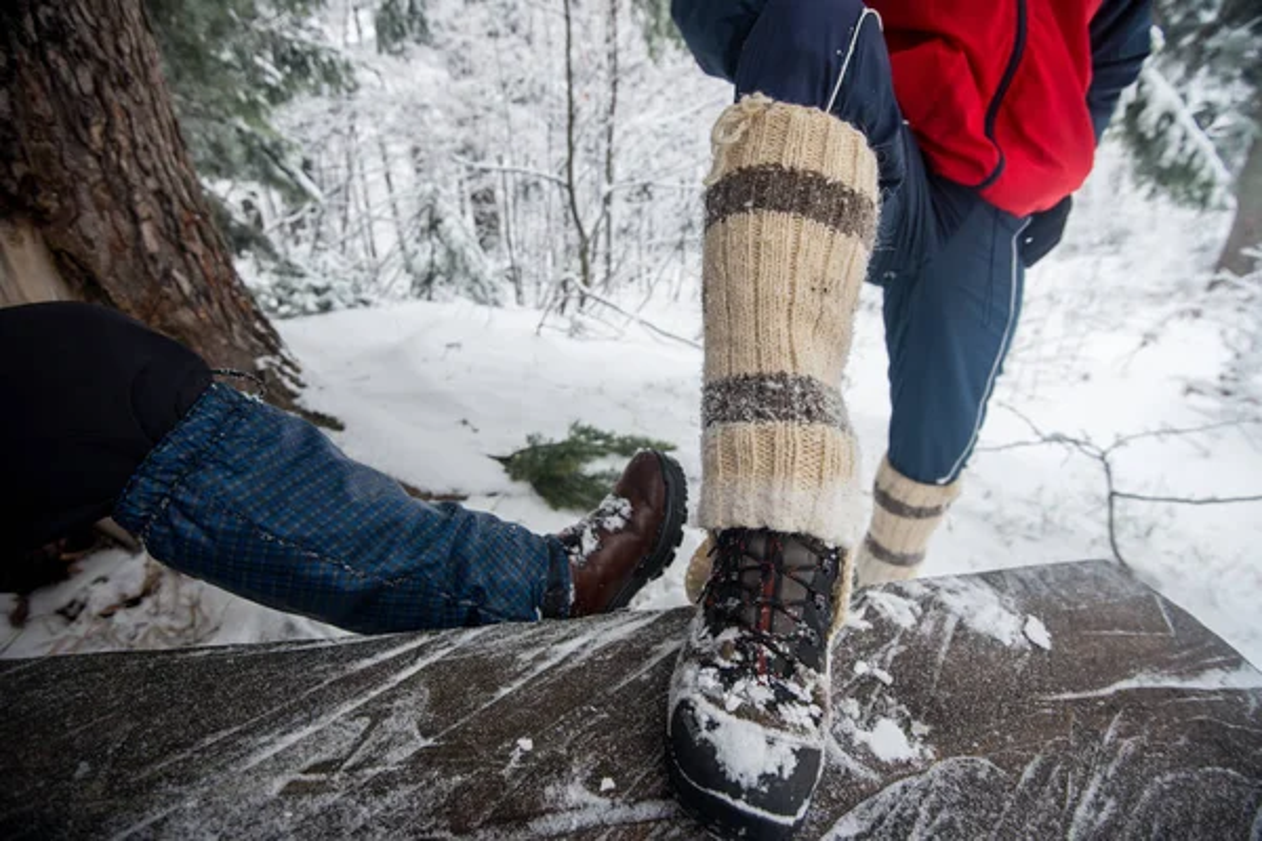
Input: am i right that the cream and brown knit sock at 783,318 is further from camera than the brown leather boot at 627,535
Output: no
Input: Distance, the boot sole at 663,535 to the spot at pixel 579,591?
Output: about 11.2 cm
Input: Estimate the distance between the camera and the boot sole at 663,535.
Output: about 67.7 cm
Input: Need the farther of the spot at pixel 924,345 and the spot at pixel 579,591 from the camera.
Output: the spot at pixel 924,345
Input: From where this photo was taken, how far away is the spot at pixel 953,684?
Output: about 53.6 cm
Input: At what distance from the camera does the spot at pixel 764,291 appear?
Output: about 48.6 cm
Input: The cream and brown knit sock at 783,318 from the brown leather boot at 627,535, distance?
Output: about 28.3 cm
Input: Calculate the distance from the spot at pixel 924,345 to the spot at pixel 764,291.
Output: about 35.1 cm
